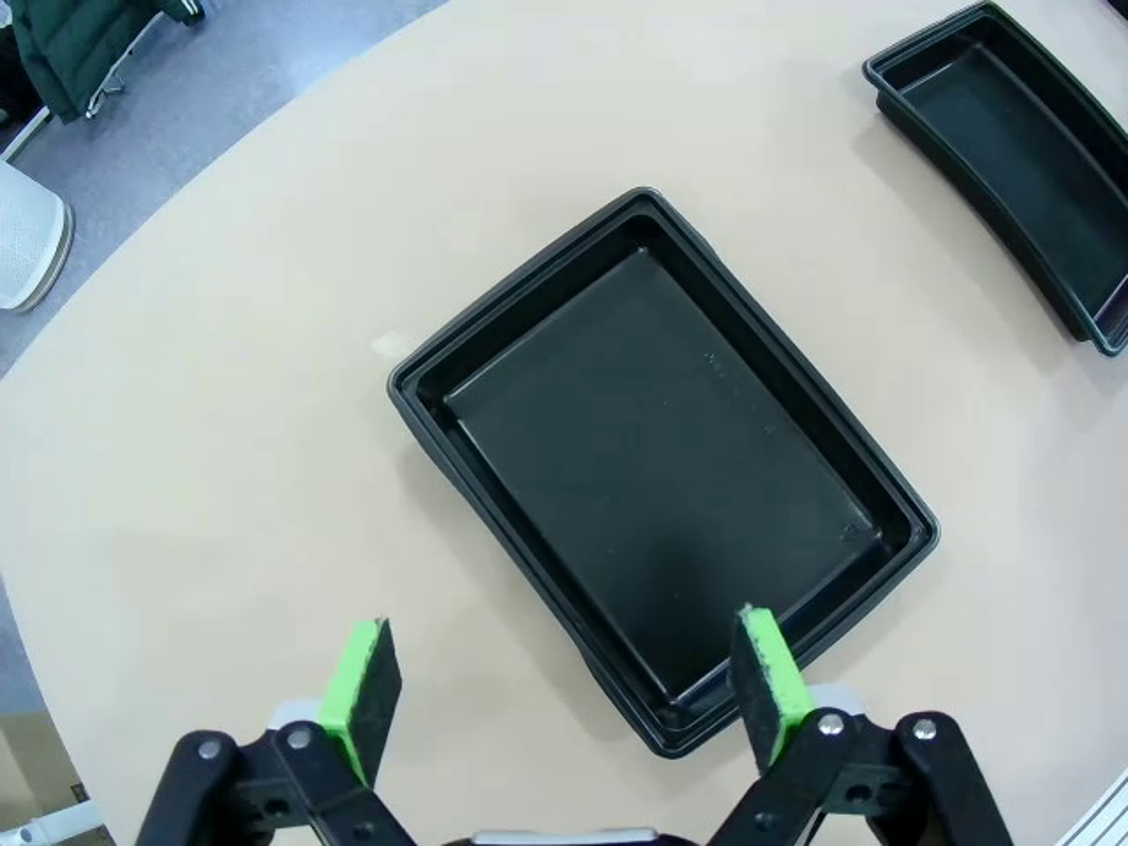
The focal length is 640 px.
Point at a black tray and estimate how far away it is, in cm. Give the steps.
Pixel: (672, 474)
Edge pixels: (526, 573), (800, 358)
Apparent size = sqrt((800 - 526)^2 + (573 - 358)^2) = 348 px
True size ≈ 13.4 cm
Distance = focal length * true size / apparent size = 640 * 13.4 / 348 = 24.6 cm
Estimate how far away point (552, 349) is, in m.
0.276
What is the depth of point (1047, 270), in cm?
23.2
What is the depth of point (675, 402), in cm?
26.5
